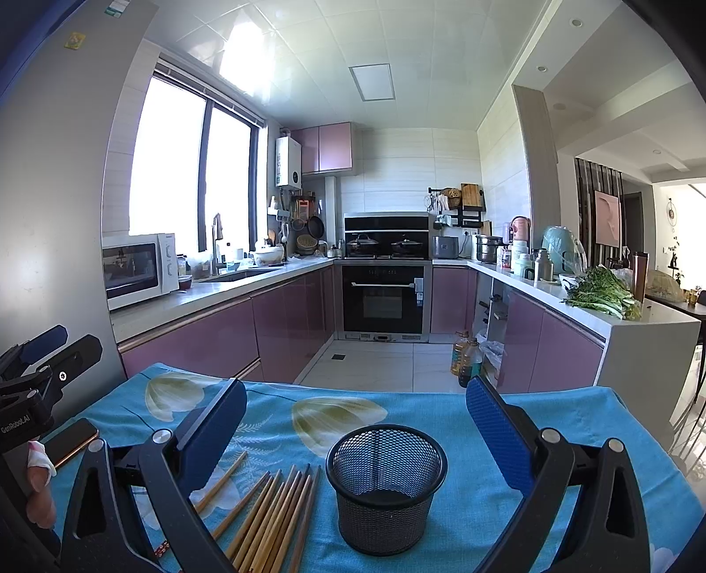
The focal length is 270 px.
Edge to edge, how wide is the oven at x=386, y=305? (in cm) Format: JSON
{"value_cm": 81.6}

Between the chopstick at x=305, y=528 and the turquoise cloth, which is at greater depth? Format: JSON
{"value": "turquoise cloth"}

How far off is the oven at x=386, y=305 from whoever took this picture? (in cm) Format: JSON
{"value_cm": 247.9}

